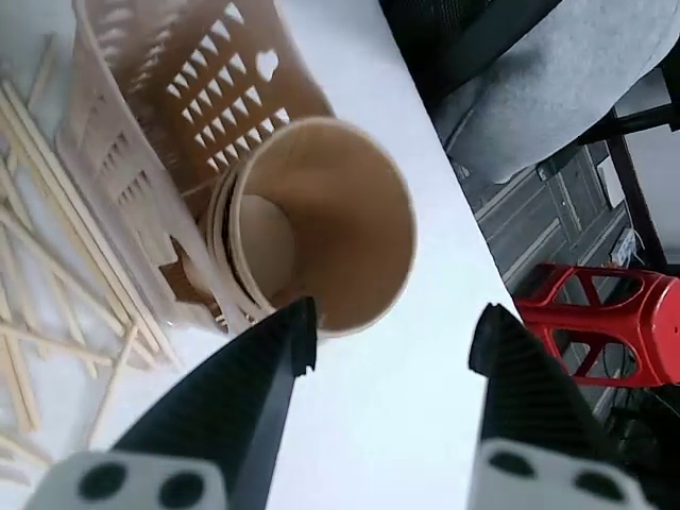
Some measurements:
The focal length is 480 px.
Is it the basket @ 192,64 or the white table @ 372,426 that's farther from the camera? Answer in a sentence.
Between the basket @ 192,64 and the white table @ 372,426, the one lying at greater depth is the white table.

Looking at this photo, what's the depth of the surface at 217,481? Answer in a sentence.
Looking through the camera, the surface at 217,481 is about 7.4 centimeters away.

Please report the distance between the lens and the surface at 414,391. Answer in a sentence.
From the viewpoint of this photo, the surface at 414,391 is 42.7 centimeters away.

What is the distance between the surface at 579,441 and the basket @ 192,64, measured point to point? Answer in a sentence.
From the surface at 579,441 to the basket @ 192,64 it is 24.7 centimeters.

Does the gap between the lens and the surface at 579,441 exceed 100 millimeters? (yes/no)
no

